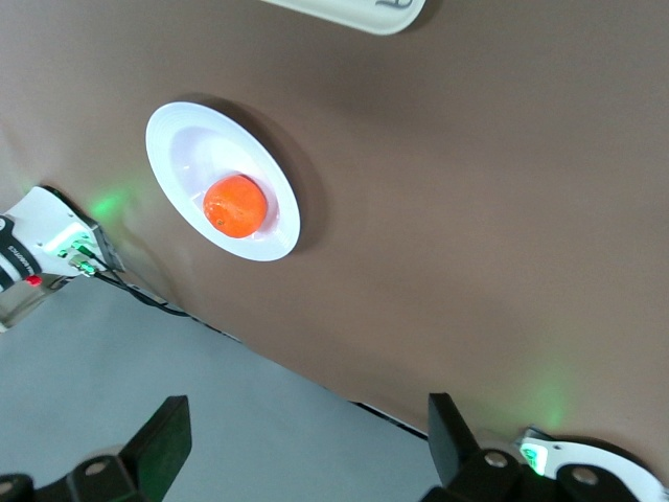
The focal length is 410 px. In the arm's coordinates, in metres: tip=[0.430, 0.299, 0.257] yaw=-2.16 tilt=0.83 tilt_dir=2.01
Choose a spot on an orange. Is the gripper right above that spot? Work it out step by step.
Orange: at (235, 204)
Where the gripper would land: (476, 125)
Gap right in the image ≈ -0.231 m
Gap up in the image ≈ -0.134 m
Image right, in the arm's axes = (cos(yaw), sin(yaw)) = (cos(-2.16), sin(-2.16)) = (-0.556, -0.831)
Image up, in the arm's axes = (-sin(yaw), cos(yaw)) = (0.831, -0.556)
Move = gap right × image right + gap up × image up = -0.231 × (-0.556, -0.831) + (-0.134) × (0.831, -0.556) = (0.017, 0.266) m
Goal = tip + move = (0.430, 0.299) + (0.017, 0.266) = (0.447, 0.565) m
Distance to move = √(0.017² + 0.266²) = 0.267 m
Lined up (within 0.02 m)? 0.267 ≥ 0.02, so no
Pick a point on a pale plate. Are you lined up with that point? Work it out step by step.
Pale plate: at (374, 16)
Where the gripper would land: (476, 125)
Gap right in the image ≈ -0.090 m
Gap up in the image ≈ 0.068 m
Image right, in the arm's axes = (cos(yaw), sin(yaw)) = (cos(-2.16), sin(-2.16)) = (-0.556, -0.831)
Image up, in the arm's axes = (-sin(yaw), cos(yaw)) = (0.831, -0.556)
Move = gap right × image right + gap up × image up = -0.090 × (-0.556, -0.831) + 0.068 × (0.831, -0.556) = (0.107, 0.037) m
Goal = tip + move = (0.430, 0.299) + (0.107, 0.037) = (0.537, 0.336) m
Distance to move = √(0.107² + 0.037²) = 0.113 m
Lined up (within 0.02 m)? 0.113 ≥ 0.02, so no
